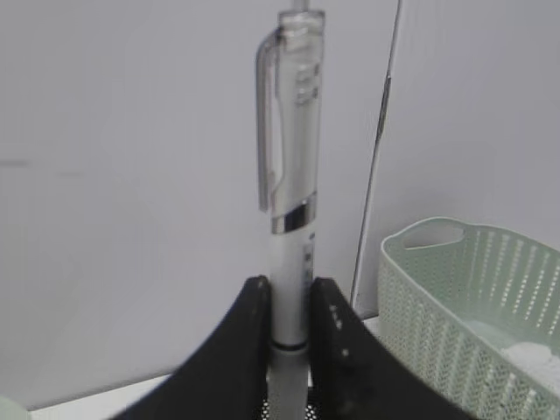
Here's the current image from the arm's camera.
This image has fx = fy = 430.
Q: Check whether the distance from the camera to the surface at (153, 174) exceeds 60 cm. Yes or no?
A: no
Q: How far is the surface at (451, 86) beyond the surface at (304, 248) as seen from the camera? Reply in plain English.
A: Looks like 24.0 cm.
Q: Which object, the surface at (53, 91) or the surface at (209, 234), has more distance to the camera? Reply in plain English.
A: The surface at (209, 234) is deeper.
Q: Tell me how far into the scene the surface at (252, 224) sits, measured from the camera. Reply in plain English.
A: I'd say 31.2 cm.
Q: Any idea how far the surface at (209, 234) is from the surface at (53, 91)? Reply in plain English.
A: It's about 12.9 cm.
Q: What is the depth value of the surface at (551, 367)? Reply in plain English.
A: Close to 31.3 cm.
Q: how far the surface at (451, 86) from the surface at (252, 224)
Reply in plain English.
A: Roughly 19.2 cm.
